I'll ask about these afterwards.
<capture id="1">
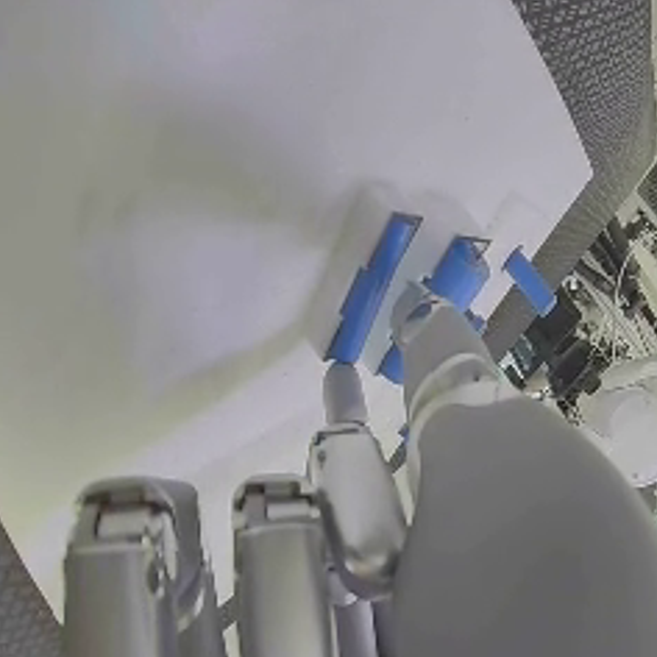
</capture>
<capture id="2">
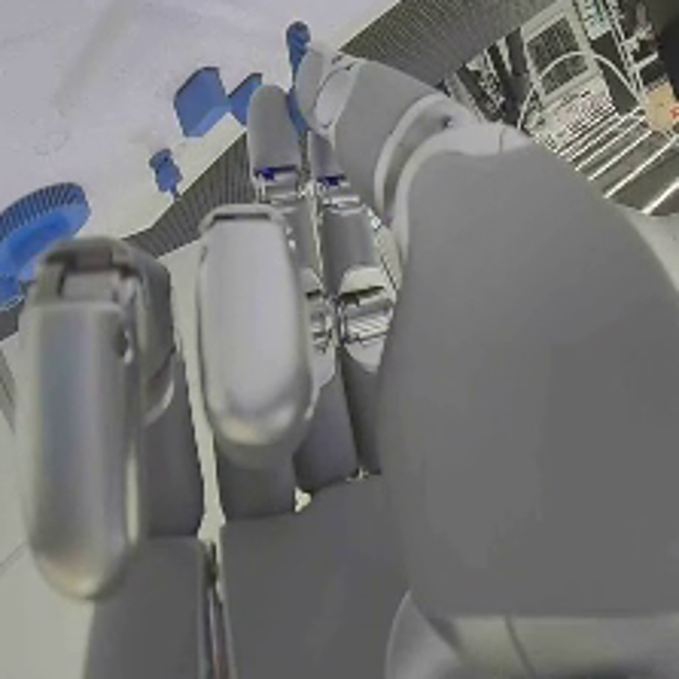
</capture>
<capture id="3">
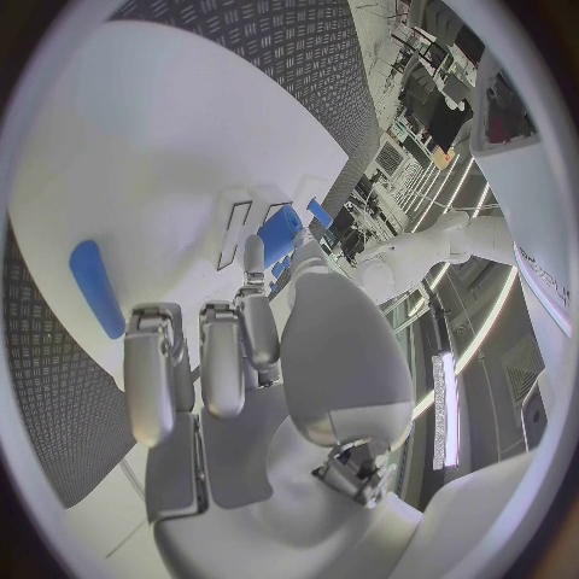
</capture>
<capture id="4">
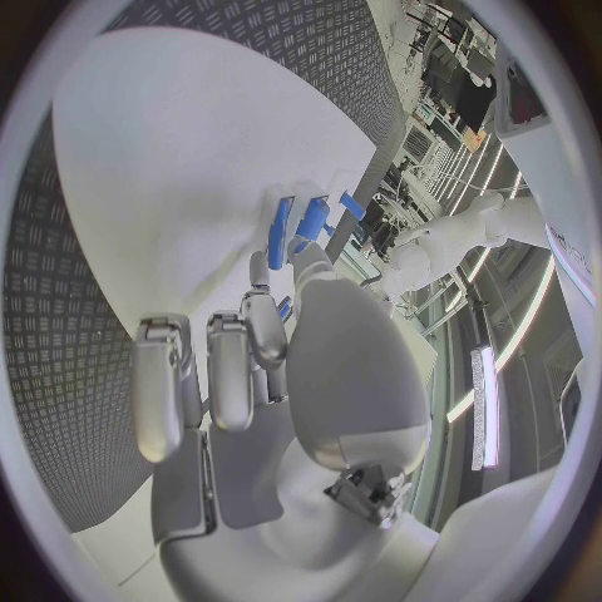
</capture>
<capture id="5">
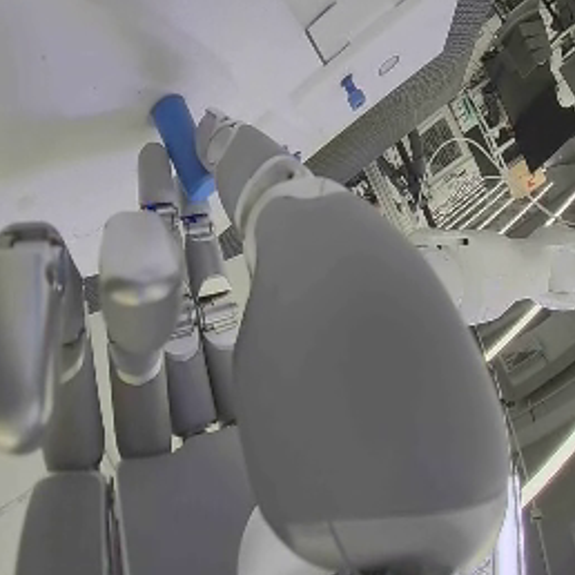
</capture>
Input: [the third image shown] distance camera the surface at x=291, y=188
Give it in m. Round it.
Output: 0.17 m
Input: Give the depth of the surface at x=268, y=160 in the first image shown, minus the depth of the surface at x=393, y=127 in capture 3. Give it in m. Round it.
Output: -1.93 m
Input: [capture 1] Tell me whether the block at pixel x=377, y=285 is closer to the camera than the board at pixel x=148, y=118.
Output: no
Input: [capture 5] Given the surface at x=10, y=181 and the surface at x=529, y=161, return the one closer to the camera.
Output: the surface at x=10, y=181
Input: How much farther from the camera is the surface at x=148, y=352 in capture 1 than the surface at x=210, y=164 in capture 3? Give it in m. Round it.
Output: 0.03 m
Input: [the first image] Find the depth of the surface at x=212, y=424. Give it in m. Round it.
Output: 0.15 m
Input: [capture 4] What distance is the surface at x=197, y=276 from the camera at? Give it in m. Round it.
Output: 0.11 m
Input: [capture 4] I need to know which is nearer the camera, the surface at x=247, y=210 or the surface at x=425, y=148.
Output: the surface at x=247, y=210
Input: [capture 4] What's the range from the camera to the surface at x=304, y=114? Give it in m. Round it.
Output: 0.09 m
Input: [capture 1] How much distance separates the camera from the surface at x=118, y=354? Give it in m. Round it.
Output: 0.10 m
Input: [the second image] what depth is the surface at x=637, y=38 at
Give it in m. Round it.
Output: 2.29 m
